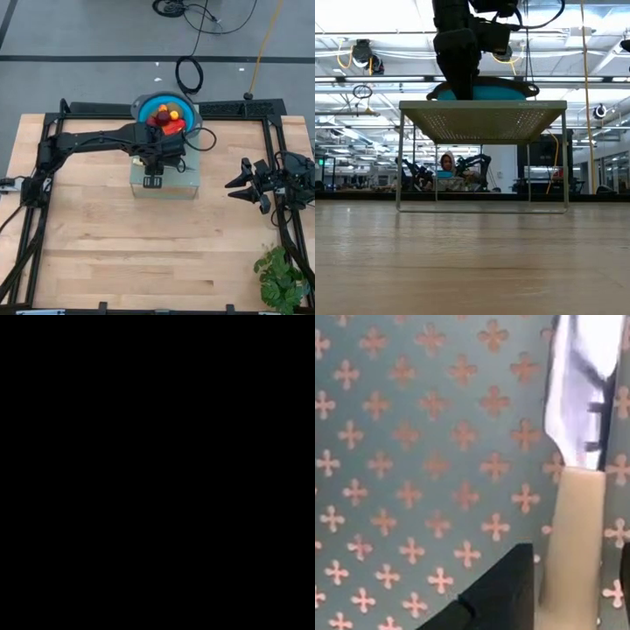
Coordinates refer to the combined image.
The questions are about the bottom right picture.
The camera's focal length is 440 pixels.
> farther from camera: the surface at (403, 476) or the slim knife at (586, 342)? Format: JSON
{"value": "surface at (403, 476)"}
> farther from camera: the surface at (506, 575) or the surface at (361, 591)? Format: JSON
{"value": "surface at (361, 591)"}
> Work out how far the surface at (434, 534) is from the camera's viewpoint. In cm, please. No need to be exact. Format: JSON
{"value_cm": 11}
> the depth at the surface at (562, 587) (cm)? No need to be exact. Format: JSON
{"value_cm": 10}
